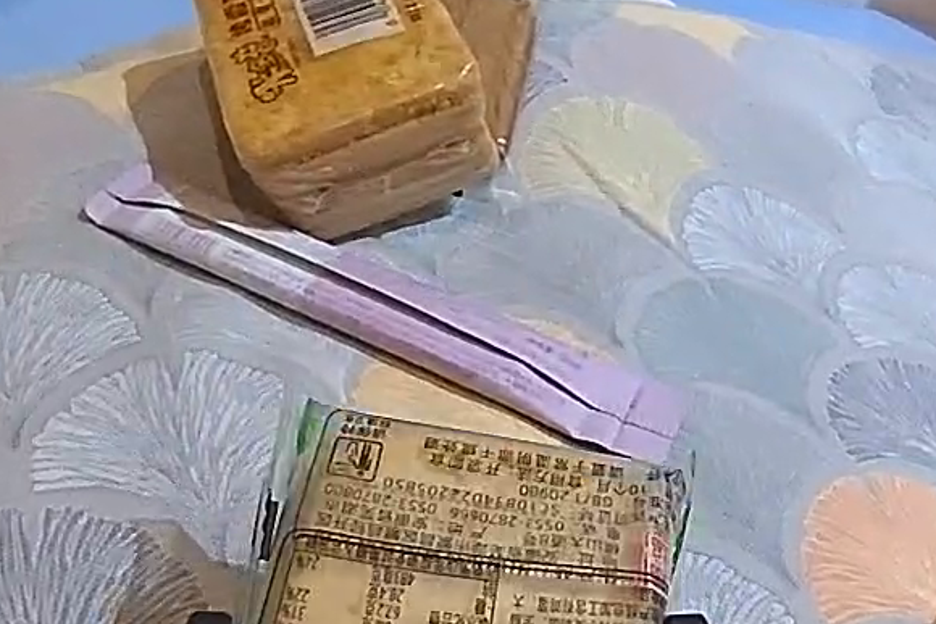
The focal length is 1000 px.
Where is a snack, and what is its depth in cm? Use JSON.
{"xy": [347, 84], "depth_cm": 20.9}
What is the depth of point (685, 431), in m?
0.203
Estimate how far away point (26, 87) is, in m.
0.253
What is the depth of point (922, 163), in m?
0.312
